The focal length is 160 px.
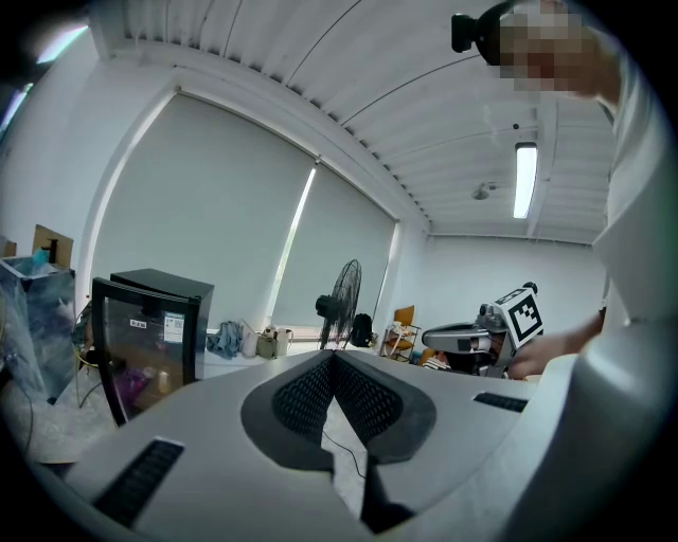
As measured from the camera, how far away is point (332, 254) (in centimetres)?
197.0

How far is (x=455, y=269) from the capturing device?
2826 millimetres

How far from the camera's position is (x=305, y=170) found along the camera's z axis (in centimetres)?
159.8

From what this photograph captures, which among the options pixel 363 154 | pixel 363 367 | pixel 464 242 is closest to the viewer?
pixel 363 367

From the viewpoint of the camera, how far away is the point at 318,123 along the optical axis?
130.8 centimetres

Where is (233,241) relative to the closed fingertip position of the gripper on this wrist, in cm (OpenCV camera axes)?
(-92.1, -32.6, 116.4)

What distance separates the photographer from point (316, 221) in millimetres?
1778

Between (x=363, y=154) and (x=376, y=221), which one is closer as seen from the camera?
(x=363, y=154)

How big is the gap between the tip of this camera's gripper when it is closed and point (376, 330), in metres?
2.67

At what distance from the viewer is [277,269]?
61.74 inches

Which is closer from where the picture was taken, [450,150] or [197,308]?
[197,308]

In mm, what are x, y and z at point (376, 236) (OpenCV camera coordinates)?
(635, -573, 2481)

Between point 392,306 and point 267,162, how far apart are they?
267.3cm

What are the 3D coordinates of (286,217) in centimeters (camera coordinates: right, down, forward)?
(-51.0, -56.3, 155.3)

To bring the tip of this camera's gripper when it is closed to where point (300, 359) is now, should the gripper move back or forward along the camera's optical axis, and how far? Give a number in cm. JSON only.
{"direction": "back", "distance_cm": 1.9}

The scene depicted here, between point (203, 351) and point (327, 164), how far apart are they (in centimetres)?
213.4

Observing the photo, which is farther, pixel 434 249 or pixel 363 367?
pixel 434 249

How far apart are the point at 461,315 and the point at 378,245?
2.06 metres

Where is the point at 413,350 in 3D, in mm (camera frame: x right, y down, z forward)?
(1502, 1533, 2782)

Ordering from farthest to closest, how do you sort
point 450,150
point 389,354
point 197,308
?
point 389,354
point 450,150
point 197,308

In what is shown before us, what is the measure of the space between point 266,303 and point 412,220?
2.86 m

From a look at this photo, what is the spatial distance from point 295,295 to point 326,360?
169.9 centimetres

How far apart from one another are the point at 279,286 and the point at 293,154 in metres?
1.44

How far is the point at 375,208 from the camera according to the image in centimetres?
240.0

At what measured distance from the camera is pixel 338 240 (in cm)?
200.5

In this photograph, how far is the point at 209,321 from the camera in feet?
3.96

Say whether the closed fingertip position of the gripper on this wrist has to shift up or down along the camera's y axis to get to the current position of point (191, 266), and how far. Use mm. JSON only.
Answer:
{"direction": "up", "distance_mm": 106}
